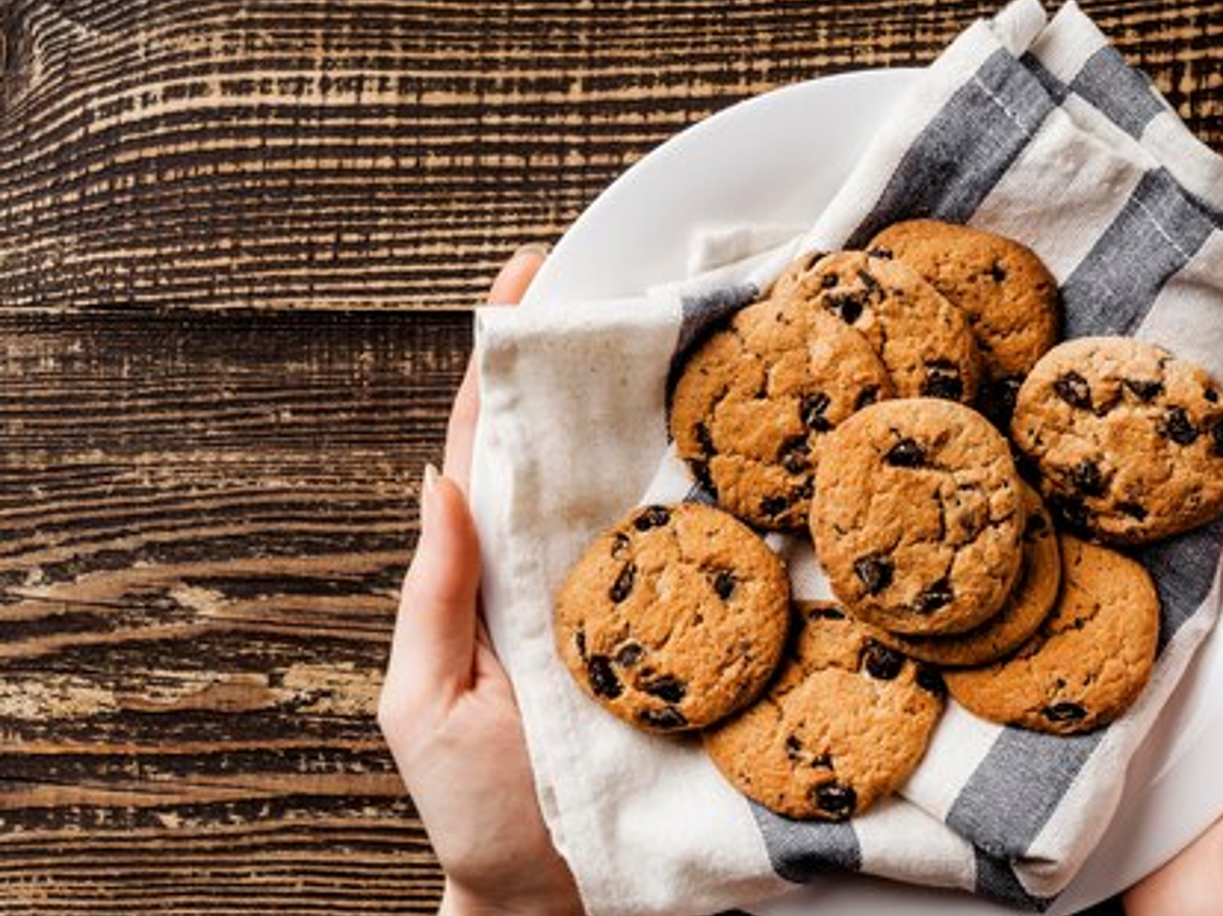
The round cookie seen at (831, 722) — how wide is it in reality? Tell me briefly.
Close to 58 mm.

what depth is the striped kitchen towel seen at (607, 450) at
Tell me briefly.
Maybe 656 mm.

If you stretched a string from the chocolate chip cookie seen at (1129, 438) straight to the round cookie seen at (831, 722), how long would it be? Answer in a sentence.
My estimate is 112 mm.

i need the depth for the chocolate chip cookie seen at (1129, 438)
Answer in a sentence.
Its depth is about 641 mm.

